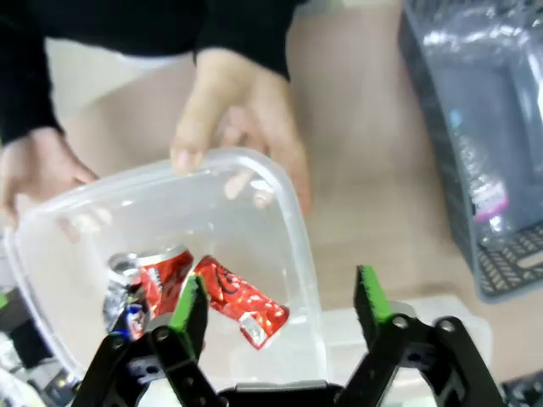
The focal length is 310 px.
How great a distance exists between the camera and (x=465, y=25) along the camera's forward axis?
0.274 metres

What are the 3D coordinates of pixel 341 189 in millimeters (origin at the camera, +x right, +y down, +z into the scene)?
(85, -25, 370)

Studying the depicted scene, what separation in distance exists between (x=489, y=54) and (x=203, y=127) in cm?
35.6

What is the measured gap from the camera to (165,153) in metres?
0.419

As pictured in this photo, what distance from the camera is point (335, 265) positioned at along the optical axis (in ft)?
1.298

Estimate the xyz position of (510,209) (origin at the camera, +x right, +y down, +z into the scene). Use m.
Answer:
(0.308, -0.001, 0.314)

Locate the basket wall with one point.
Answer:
[301, 255]

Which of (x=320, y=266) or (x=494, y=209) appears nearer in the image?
(x=494, y=209)

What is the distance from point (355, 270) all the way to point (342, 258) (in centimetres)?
2.4

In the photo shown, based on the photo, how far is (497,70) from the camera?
27.9 centimetres

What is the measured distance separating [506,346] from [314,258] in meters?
0.359

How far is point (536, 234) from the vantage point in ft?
0.933

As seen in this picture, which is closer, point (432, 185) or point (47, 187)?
point (47, 187)

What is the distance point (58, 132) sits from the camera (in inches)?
10.94

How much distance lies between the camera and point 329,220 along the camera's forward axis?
15.07 inches

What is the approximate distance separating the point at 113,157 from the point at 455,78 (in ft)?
1.643

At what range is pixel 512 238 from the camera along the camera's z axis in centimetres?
30.6

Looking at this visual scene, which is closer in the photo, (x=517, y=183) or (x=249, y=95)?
(x=249, y=95)
